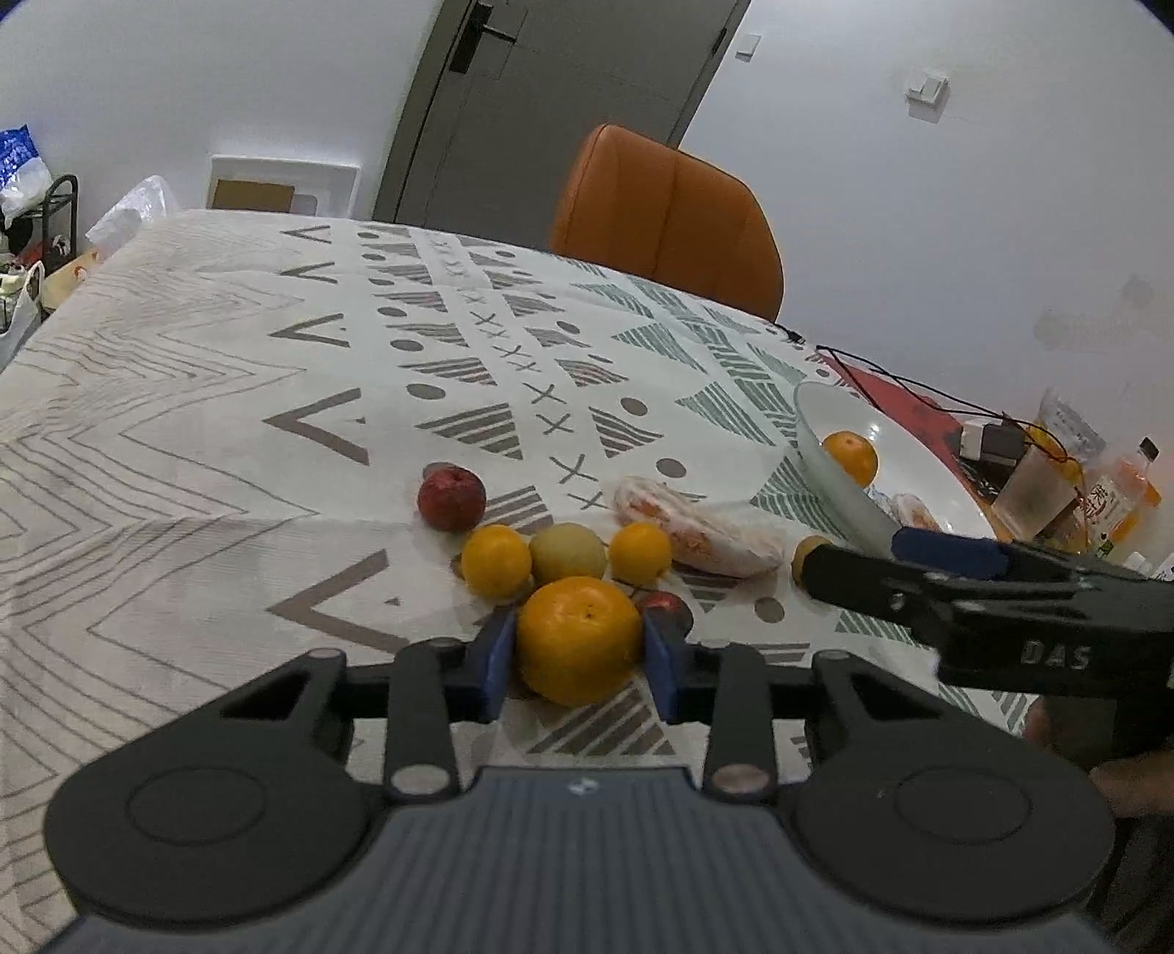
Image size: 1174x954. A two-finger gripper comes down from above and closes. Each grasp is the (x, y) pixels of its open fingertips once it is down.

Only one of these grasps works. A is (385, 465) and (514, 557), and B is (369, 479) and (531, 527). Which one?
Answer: B

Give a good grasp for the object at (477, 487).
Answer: [[368, 481], [531, 525]]

